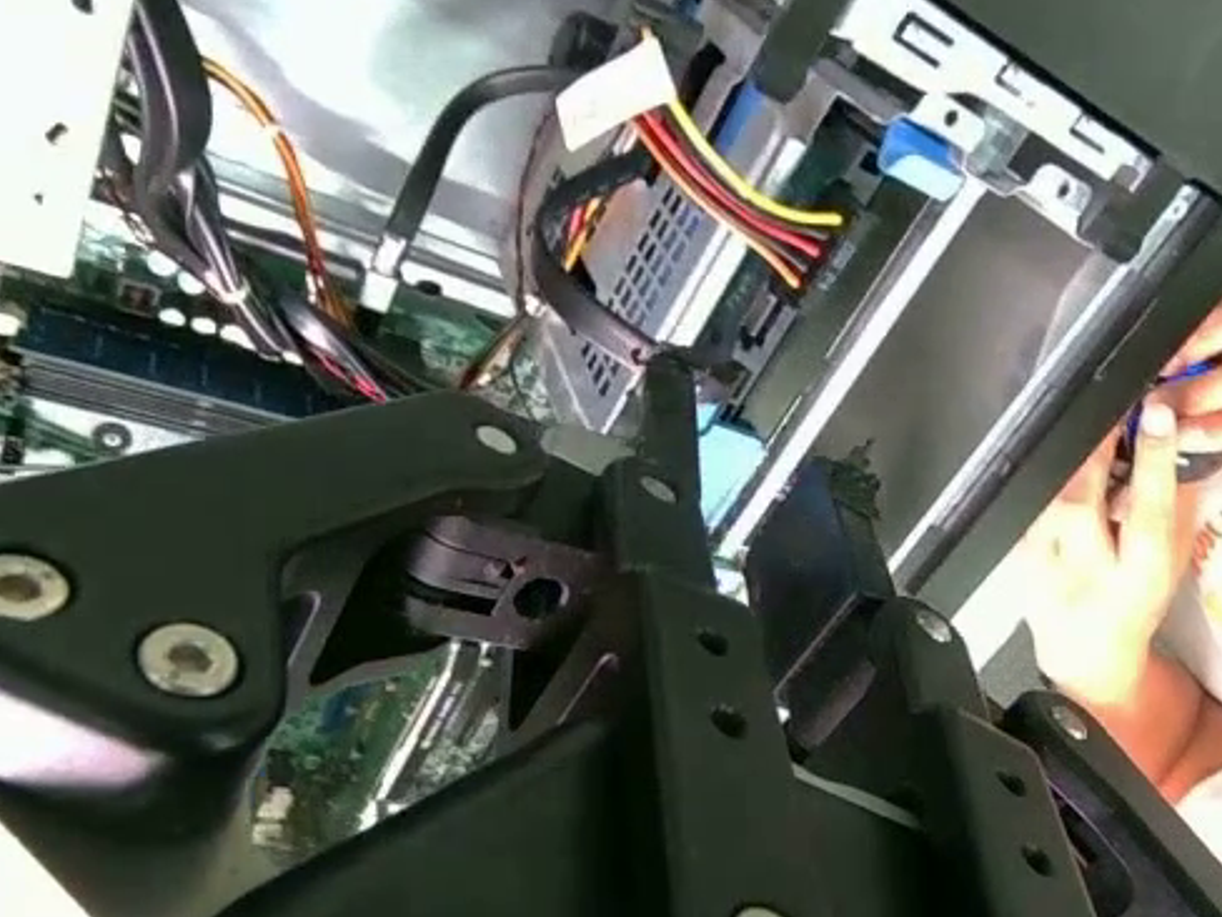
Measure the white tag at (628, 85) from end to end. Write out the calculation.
Real size ≈ 2.4 cm
Edge pixels: (559, 120), (667, 66)
Size in the image = sqrt((667 - 559)^2 + (120 - 66)^2) = 121 px
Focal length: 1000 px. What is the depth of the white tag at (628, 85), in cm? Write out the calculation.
Depth = focal length * real size / size in the image = 1000 * 2.4 / 121 = 19.8 cm
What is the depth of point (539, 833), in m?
0.072
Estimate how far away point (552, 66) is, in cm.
27.5
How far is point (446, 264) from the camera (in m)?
0.343
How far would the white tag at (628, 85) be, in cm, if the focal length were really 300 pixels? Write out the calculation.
Depth = focal length * real size / size in the image = 300 * 2.4 / 121 = 6.0 cm
